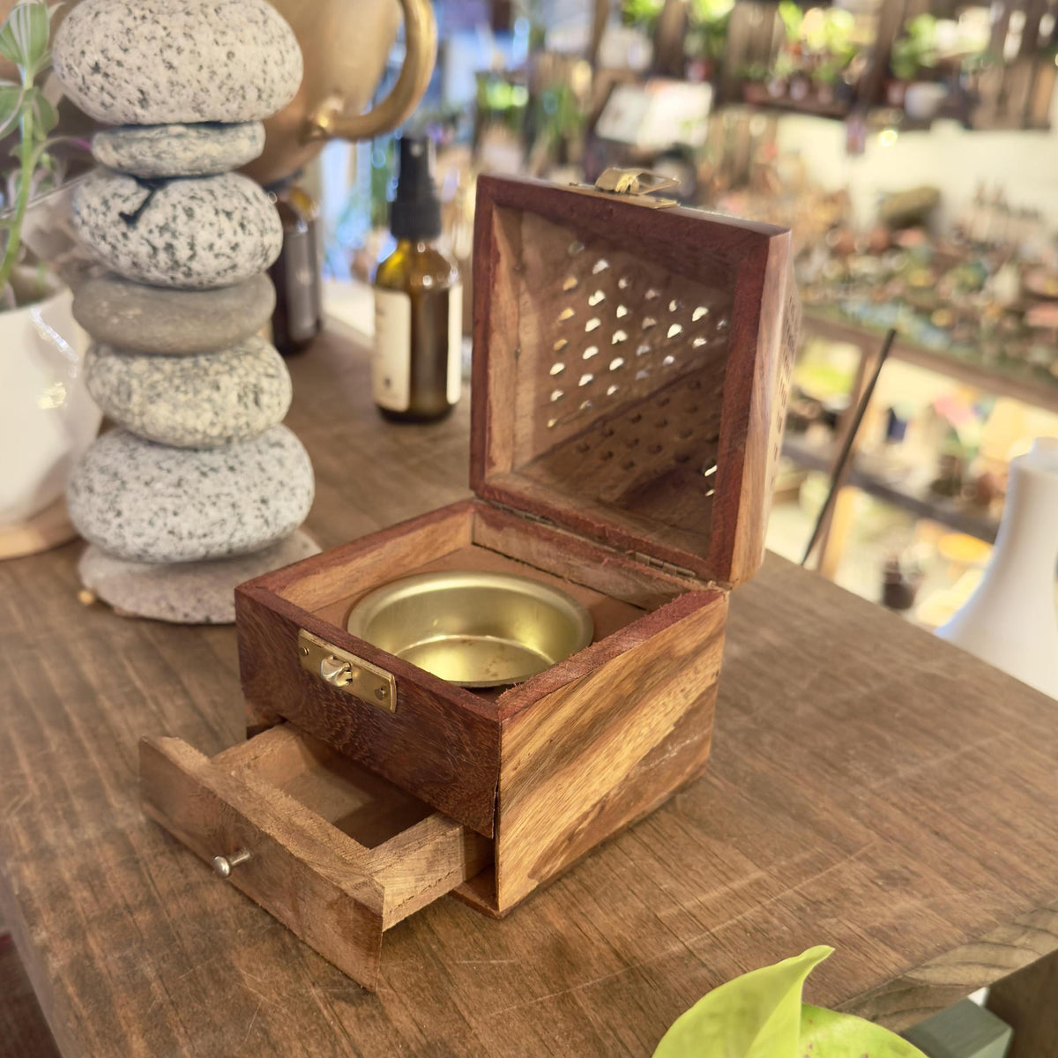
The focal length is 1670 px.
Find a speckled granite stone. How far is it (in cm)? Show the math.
Pixel: (189, 496)
Edge pixels: (67, 502), (312, 490)
Apparent span = sqrt((312 - 67)^2 + (502 - 490)^2) = 245 px
True span ≈ 6.7 cm
Depth = focal length * true span / apparent span = 1670 * 6.7 / 245 = 45.7 cm
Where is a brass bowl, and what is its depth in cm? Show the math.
Pixel: (474, 625)
Edge pixels: (349, 617), (592, 631)
Apparent span = sqrt((592 - 349)^2 + (631 - 617)^2) = 243 px
True span ≈ 6.2 cm
Depth = focal length * true span / apparent span = 1670 * 6.2 / 243 = 42.6 cm
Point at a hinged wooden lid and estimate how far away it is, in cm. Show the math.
Pixel: (629, 370)
Edge pixels: (544, 183), (731, 583)
Apparent span = sqrt((731 - 544)^2 + (583 - 183)^2) = 442 px
True span ≈ 11.1 cm
Depth = focal length * true span / apparent span = 1670 * 11.1 / 442 = 41.9 cm
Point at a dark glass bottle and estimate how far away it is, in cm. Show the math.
Pixel: (416, 301)
Edge pixels: (416, 137), (416, 420)
Apparent span = 420 - 137 = 283 px
True span ≈ 9.9 cm
Depth = focal length * true span / apparent span = 1670 * 9.9 / 283 = 58.4 cm
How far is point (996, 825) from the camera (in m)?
0.400
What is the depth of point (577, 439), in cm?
44.5
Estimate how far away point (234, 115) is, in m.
0.423
